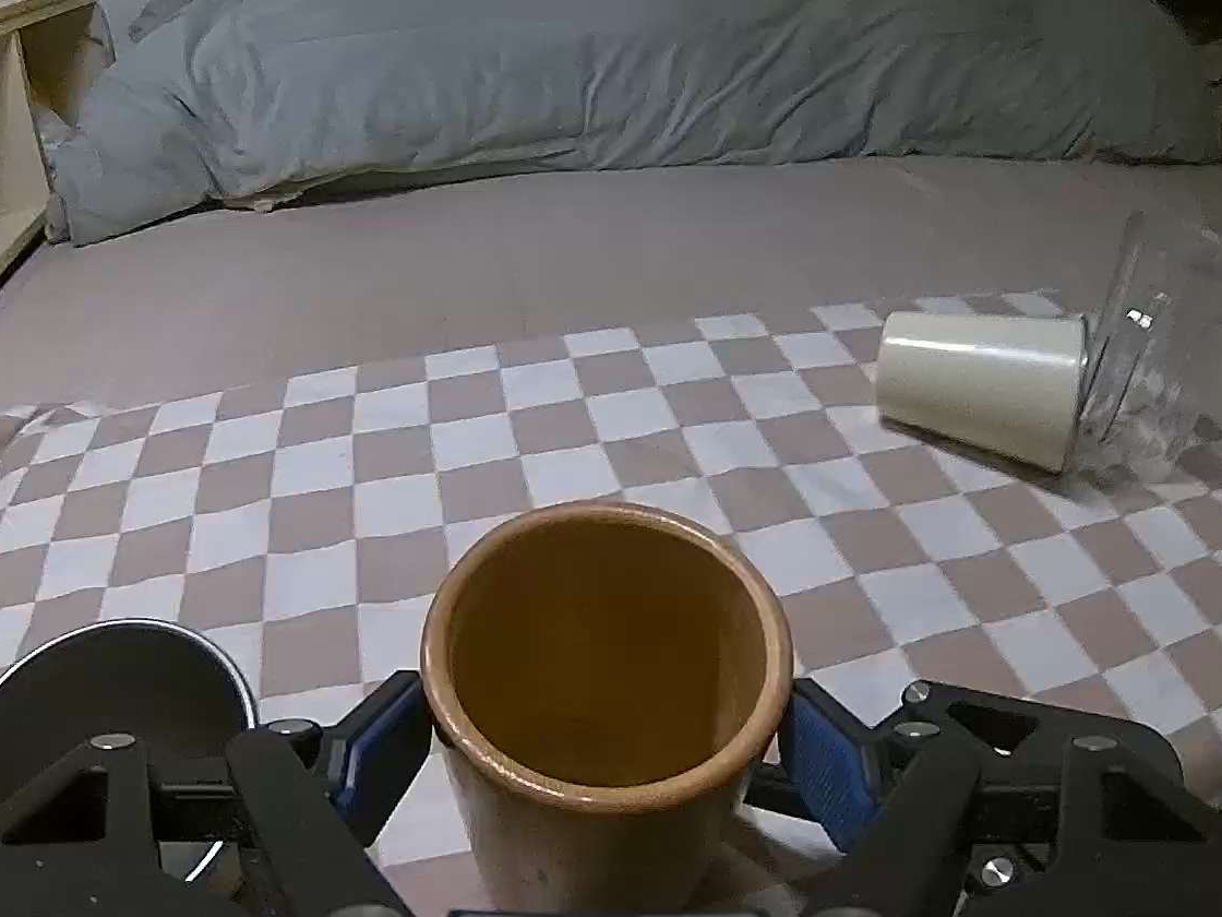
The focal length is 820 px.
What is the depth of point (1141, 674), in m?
0.286
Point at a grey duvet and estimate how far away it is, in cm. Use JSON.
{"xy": [543, 31], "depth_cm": 89.3}
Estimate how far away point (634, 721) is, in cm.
19.8
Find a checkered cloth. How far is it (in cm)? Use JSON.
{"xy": [295, 523], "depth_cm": 35.5}
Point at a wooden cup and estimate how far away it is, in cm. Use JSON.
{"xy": [604, 656], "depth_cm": 18.9}
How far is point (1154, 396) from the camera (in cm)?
36.3
